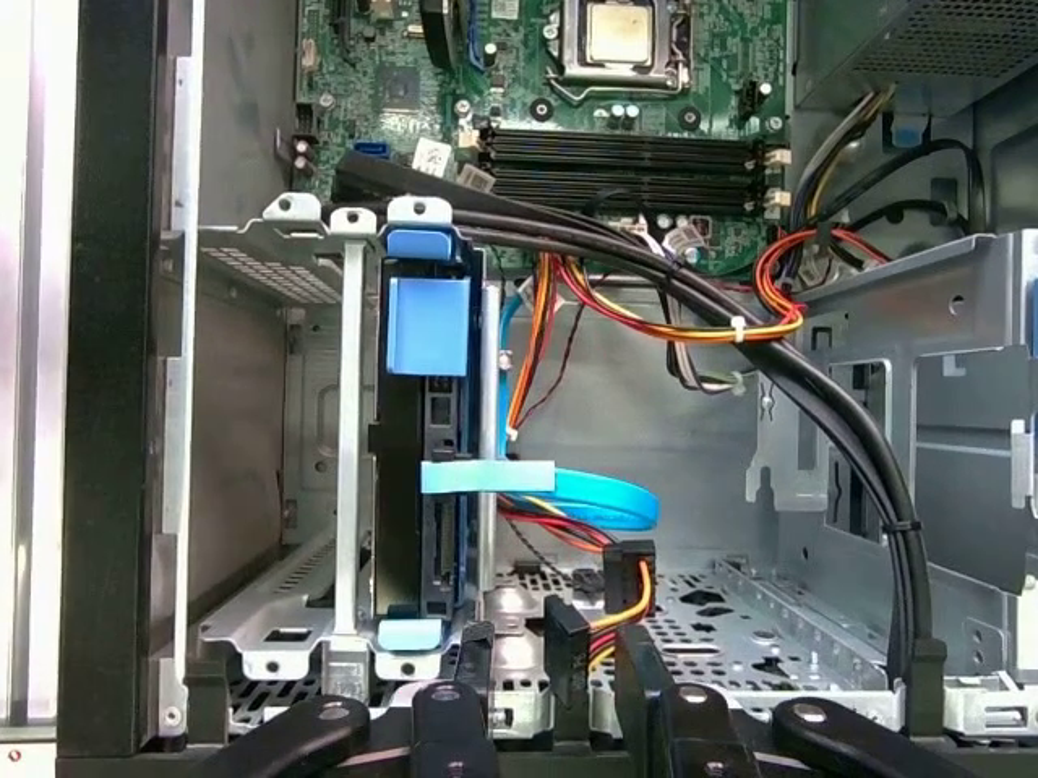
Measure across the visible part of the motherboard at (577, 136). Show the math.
True size: about 24.1 cm
Opposite edges: (297, 133), (784, 139)
Apparent size = sqrt((784 - 297)^2 + (139 - 133)^2) = 487 px
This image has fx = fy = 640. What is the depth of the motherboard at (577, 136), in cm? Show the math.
Distance from the camera = focal length * true size / apparent size = 640 * 24.1 / 487 = 31.7 cm
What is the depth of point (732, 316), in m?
0.25
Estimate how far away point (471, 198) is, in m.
0.24
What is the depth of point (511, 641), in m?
0.20
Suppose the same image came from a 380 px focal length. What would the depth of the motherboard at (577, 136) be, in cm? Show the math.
Distance from the camera = focal length * true size / apparent size = 380 * 24.1 / 487 = 18.8 cm
